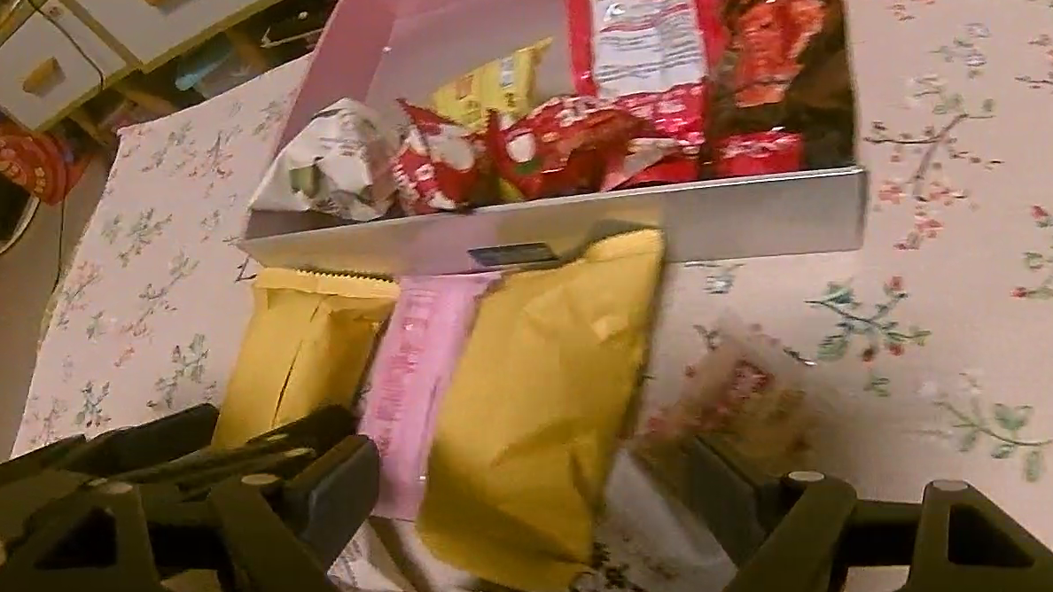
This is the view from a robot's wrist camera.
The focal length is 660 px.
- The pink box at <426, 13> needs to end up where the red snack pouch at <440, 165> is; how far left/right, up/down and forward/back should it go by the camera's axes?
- 3.3 cm right, 12.7 cm down and 15.5 cm back
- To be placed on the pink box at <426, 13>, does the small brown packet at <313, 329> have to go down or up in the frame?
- up
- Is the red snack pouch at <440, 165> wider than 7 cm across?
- nope
